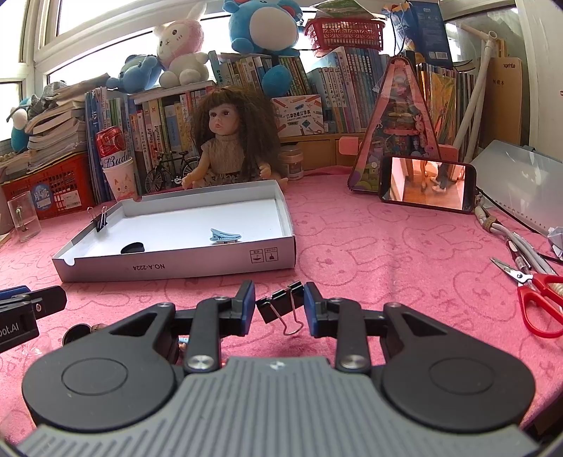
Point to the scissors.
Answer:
[538,299]

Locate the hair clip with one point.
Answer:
[224, 236]

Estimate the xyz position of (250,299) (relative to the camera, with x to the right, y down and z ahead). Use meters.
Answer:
(-0.013, 0.035, 0.116)

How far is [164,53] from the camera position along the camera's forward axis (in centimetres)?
55.9

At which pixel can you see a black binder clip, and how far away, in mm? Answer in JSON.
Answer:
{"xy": [278, 306], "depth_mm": 147}

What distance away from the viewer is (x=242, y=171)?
523 mm

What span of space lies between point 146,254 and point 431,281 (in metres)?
0.28

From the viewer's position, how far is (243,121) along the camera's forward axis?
48.2 cm

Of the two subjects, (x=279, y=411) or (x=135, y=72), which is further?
(x=135, y=72)

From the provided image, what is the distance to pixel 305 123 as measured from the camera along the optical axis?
58.4cm

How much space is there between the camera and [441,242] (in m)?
0.28

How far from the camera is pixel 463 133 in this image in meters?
0.51

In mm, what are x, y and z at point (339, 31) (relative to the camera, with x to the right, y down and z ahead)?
(159, -498, 532)

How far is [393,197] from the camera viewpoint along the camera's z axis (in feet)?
1.32

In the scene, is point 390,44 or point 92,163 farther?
point 390,44

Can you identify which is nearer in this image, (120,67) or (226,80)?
(226,80)

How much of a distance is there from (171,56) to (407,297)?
0.75 metres

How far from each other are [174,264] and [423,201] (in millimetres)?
368

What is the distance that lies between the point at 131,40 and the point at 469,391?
3.277ft

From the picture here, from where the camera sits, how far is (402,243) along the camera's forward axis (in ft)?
0.93
